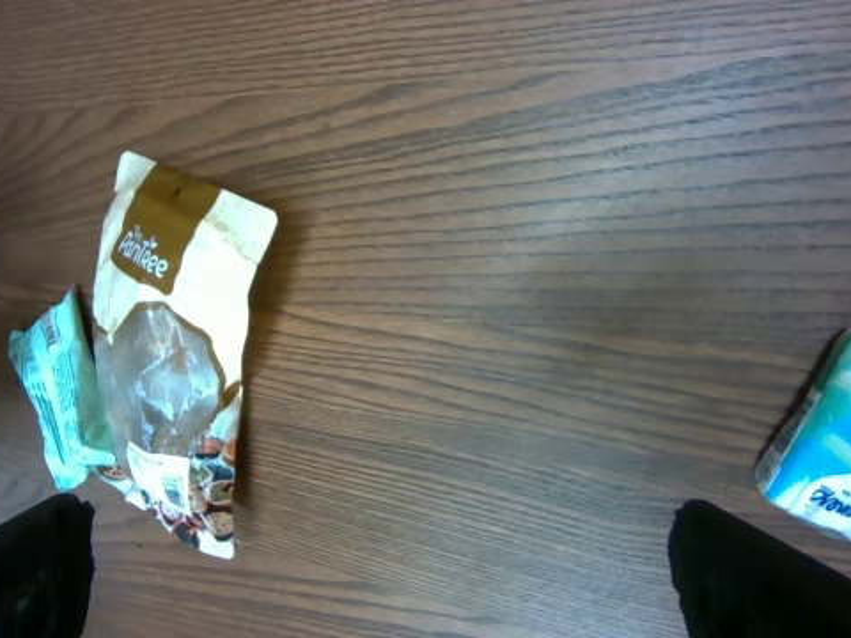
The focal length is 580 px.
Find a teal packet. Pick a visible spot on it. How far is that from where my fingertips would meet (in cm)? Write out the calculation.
Where the fingertips would meet: at (394, 527), depth ≈ 9.5 cm
Teal packet: at (48, 351), depth ≈ 39.4 cm
Ahead = object depth − fingertip depth = 39.4 − 9.5 = 29.9 cm
Right of the fingertips ≈ -23.9 cm
Down from the fingertips ≈ -1.1 cm
Distance = √(ahead² + right² + down²) = √(29.9² + (-23.9)² + (-1.1)²) = 38.3 cm
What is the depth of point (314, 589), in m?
0.359
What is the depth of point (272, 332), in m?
0.345
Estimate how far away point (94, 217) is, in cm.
39.2
